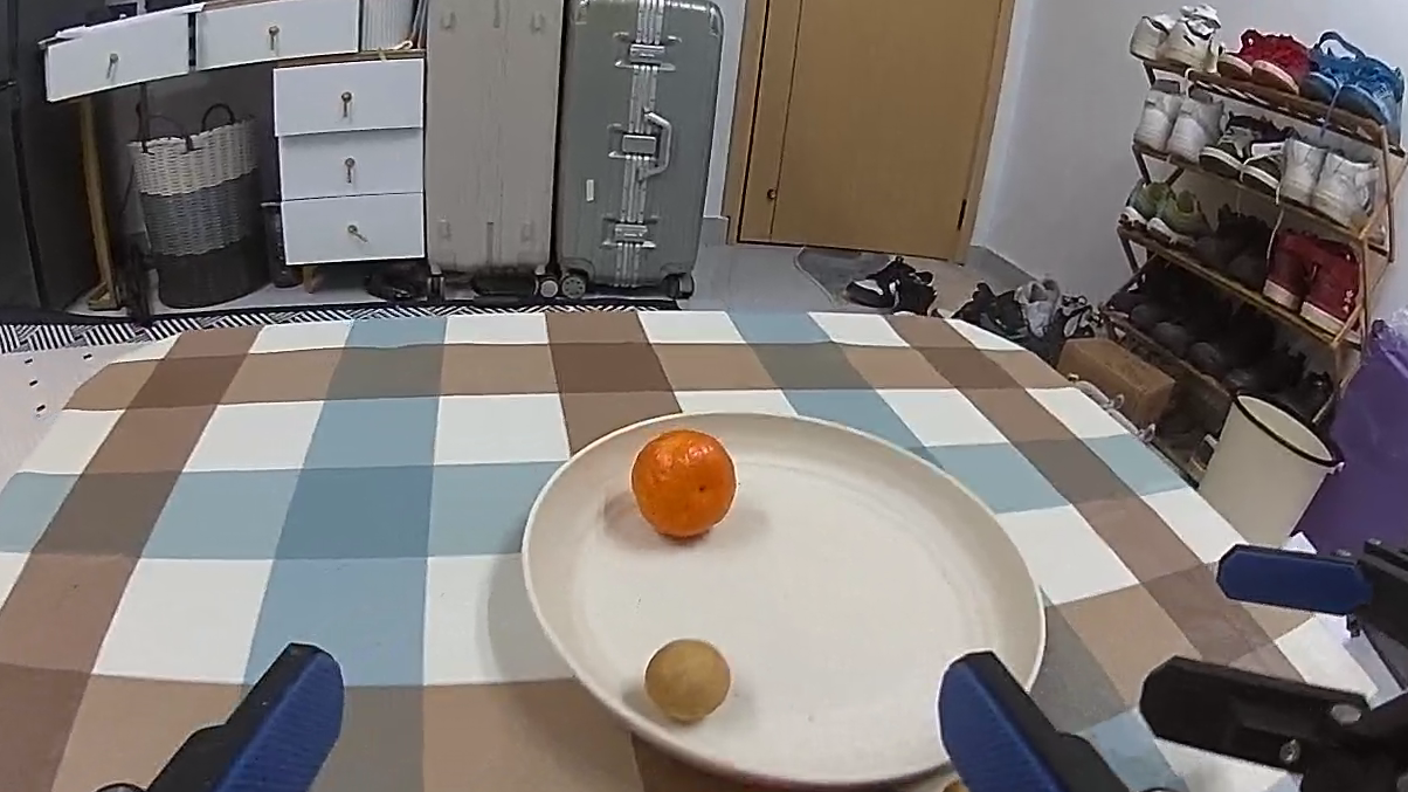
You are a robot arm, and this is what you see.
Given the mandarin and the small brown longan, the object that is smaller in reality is the small brown longan.
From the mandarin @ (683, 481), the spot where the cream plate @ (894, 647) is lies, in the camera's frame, 3.8 inches right, 3.0 inches down and 1.6 inches back.
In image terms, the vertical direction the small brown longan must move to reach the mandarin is up.
